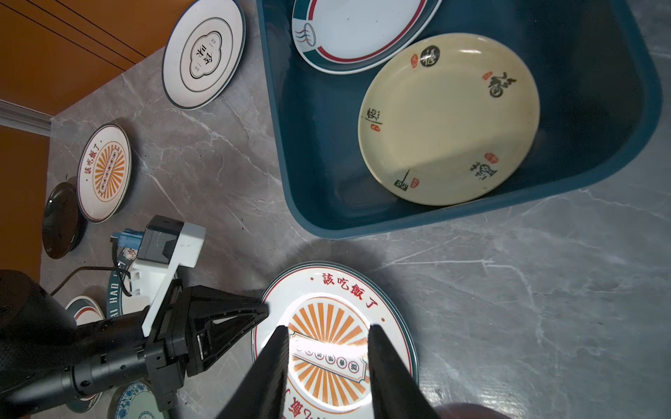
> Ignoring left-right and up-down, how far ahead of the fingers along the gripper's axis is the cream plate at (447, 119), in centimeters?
approximately 18.1cm
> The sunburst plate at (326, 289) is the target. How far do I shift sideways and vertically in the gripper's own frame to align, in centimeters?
left: 0.3cm, down: 10.2cm
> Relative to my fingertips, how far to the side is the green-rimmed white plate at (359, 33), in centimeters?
right: 3.4cm
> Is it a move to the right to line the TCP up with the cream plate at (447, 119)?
yes
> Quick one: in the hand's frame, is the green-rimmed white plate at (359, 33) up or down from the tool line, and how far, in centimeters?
up: 13.2cm
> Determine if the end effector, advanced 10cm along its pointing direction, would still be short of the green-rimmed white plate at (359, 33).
yes
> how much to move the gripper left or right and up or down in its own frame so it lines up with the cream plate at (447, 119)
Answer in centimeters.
right: 11.5cm, up: 5.4cm
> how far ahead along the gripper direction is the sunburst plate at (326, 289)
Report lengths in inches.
approximately 5.0in
